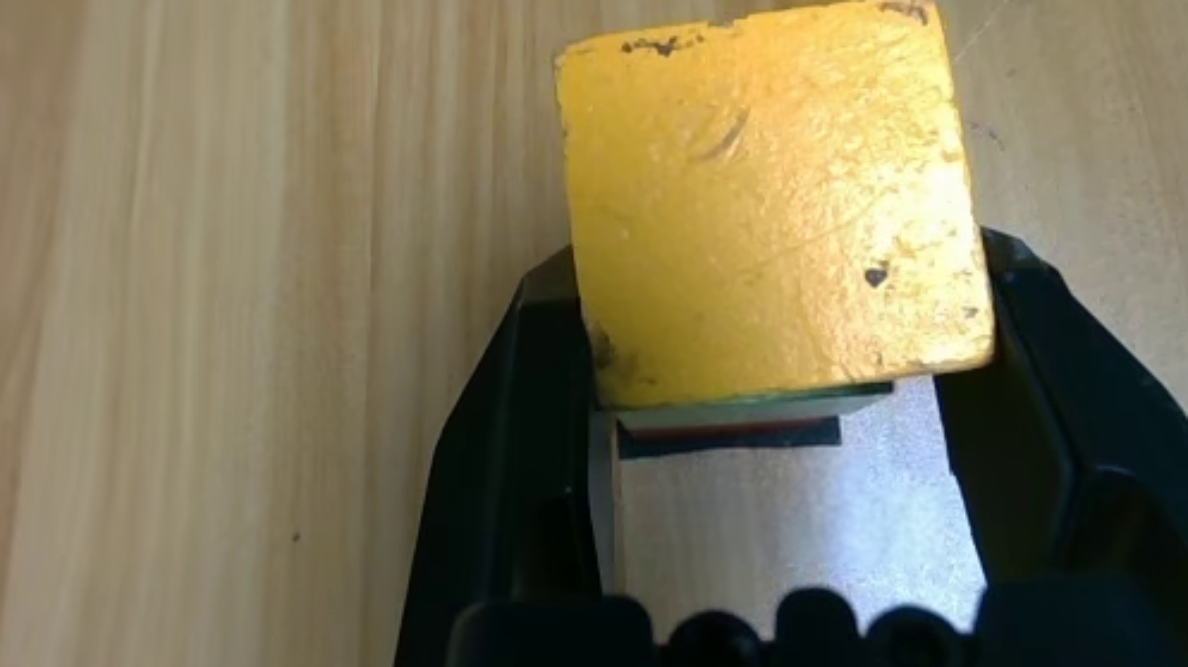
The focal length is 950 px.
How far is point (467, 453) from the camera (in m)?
0.090
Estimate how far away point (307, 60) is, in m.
0.245
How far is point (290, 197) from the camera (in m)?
0.234
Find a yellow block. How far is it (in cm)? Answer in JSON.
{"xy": [773, 225], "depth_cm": 10.4}
